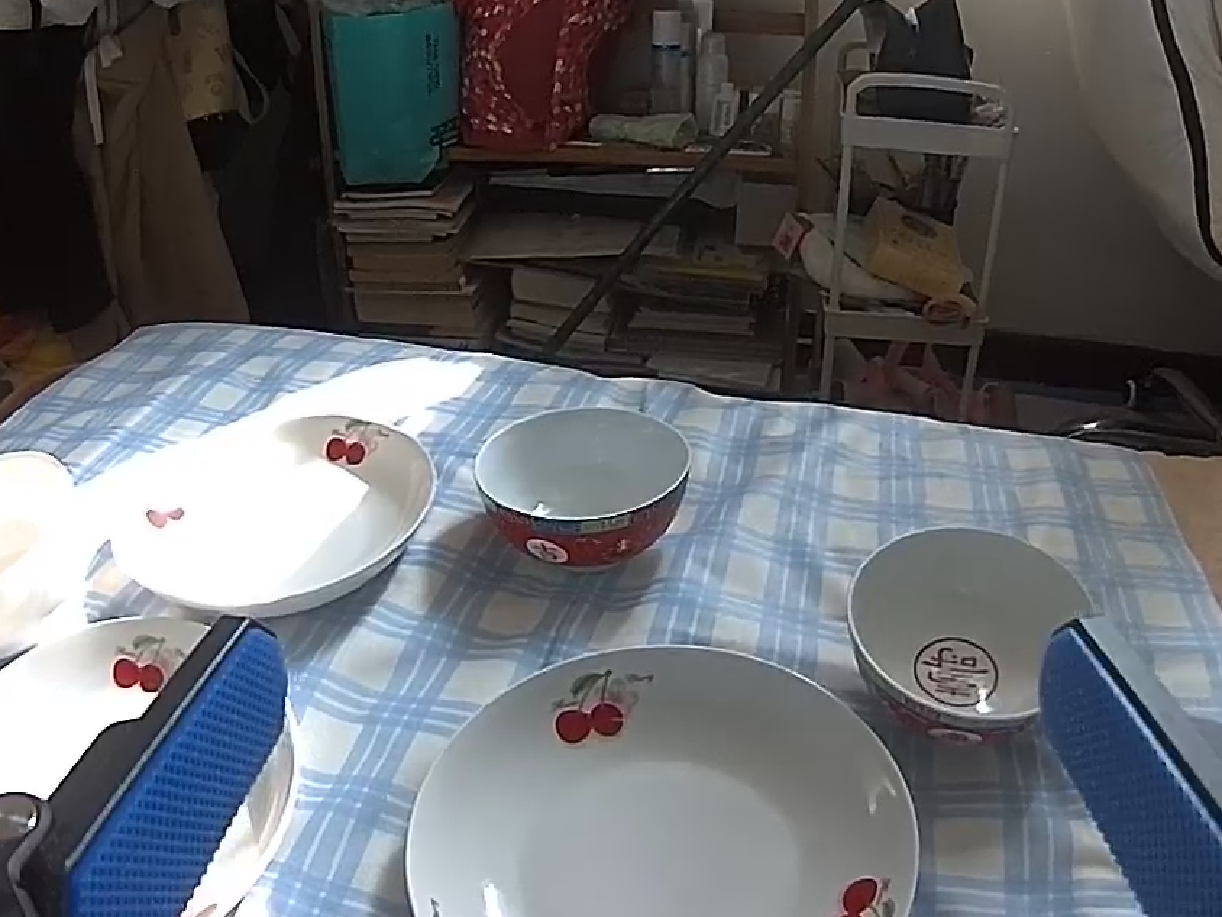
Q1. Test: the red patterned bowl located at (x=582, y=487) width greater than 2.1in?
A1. yes

